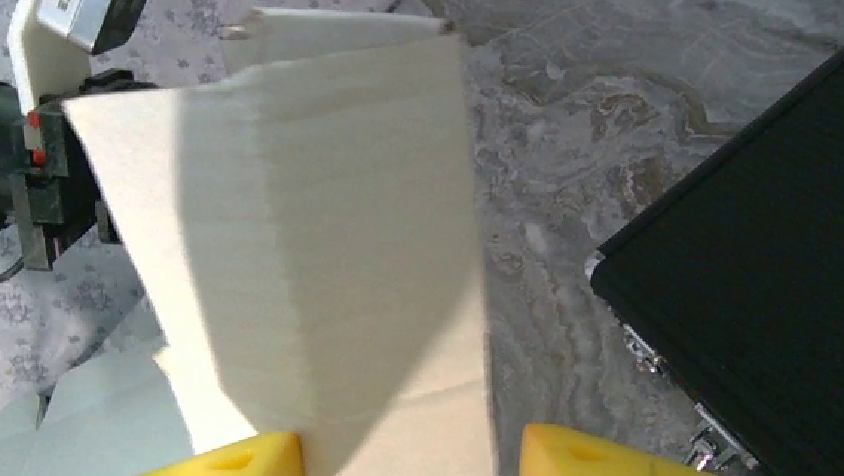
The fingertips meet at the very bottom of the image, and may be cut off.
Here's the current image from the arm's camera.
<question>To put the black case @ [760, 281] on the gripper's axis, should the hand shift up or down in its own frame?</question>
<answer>down</answer>
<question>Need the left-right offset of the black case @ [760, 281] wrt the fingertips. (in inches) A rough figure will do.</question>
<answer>right: 6 inches</answer>
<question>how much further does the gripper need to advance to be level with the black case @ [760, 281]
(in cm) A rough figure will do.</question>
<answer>approximately 15 centimetres</answer>
